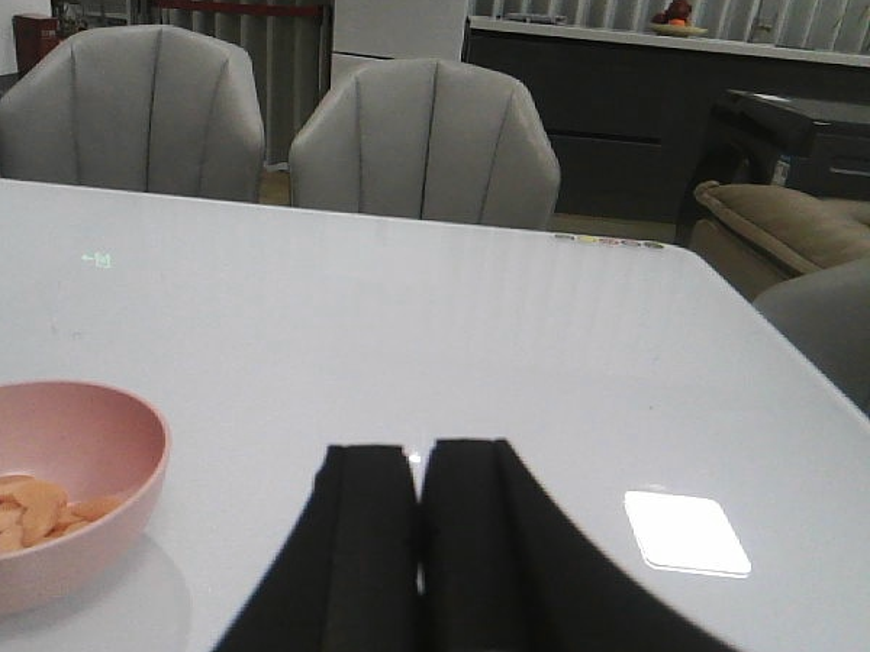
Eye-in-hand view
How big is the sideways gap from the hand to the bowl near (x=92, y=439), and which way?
17.0 cm to the left
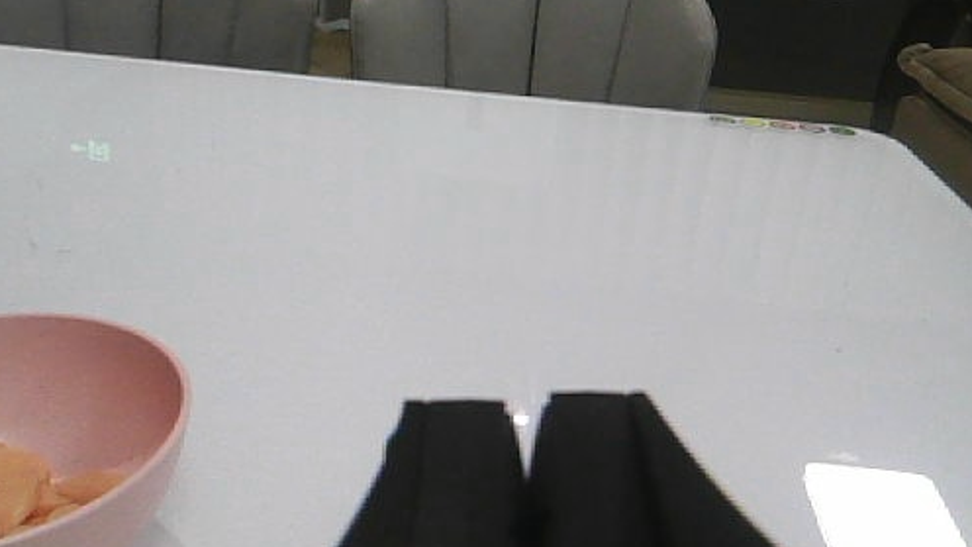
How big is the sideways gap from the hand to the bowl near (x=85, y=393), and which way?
16.8 cm to the left
